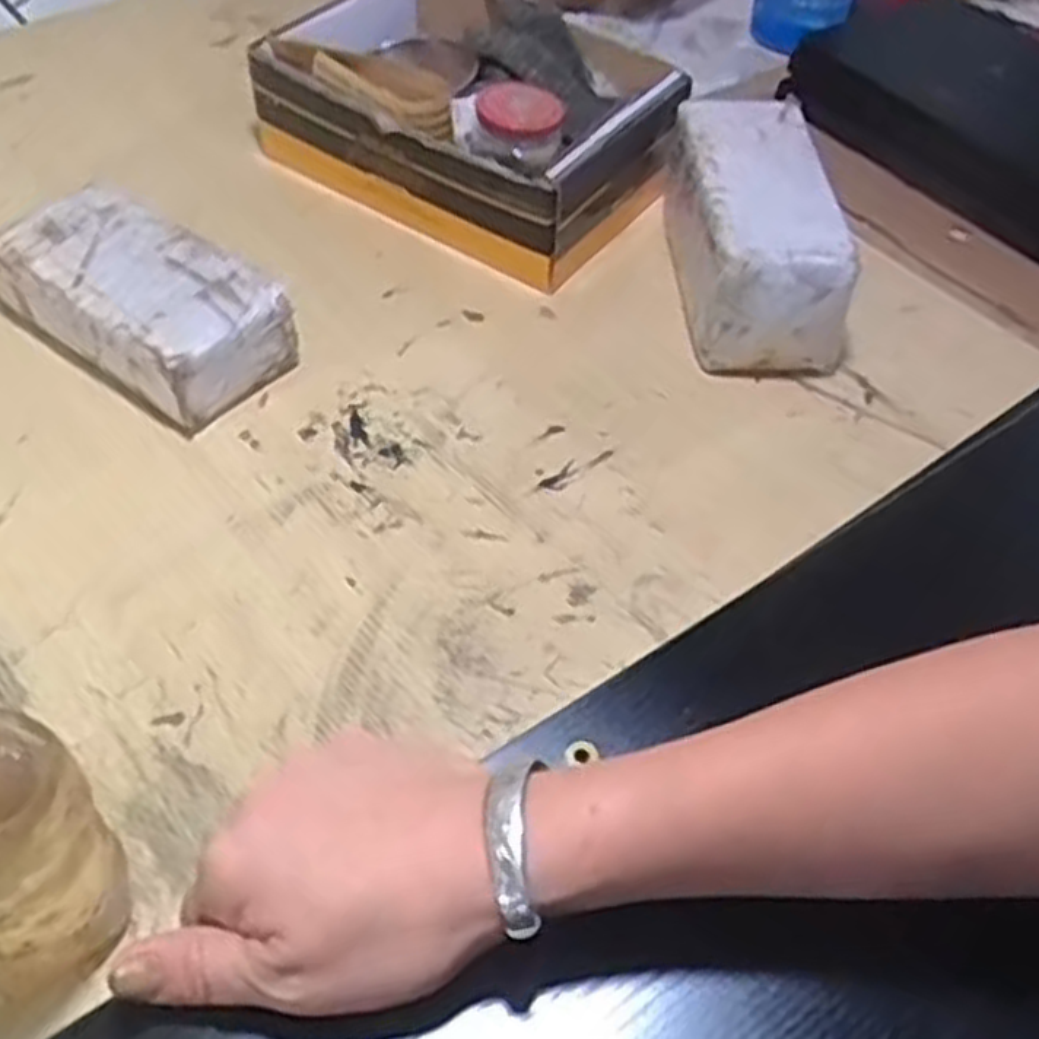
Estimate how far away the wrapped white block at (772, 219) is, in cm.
82.2
